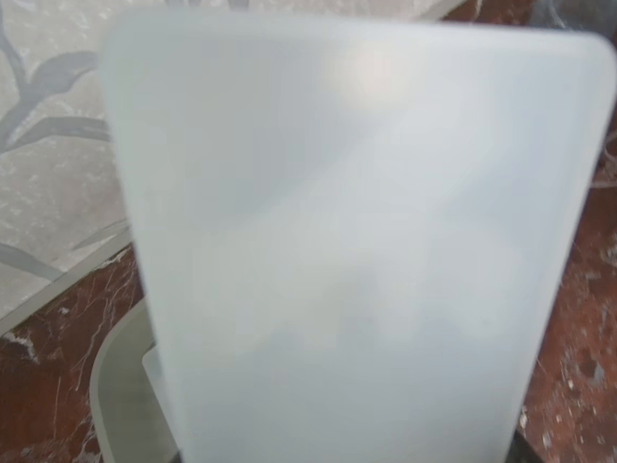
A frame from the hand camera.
Q1. Say which is more distant from the camera: point (27, 5) or point (43, 388). Answer in JSON.
A1. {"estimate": "point (43, 388)"}

Q2. Say which is more distant from the camera: point (467, 92) or point (38, 190). Answer in JSON.
A2. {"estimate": "point (38, 190)"}

Q3. Tell me how far into the scene point (78, 373) sits, measured from the camera. Measure in centimeters. Answer in JSON.
A3. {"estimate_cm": 43.2}

Q4. Estimate how far point (38, 190) lies from point (27, 5) in the physical scene. Measure in centimeters. Answer in JSON.
A4. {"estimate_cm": 17.4}

Q5. Range to point (114, 265) in centimeters? Answer in JSON.
A5. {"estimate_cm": 47.1}

Q6. How much distance separates the camera from point (20, 236) in centimeters? Answer in JSON.
A6. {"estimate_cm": 44.5}

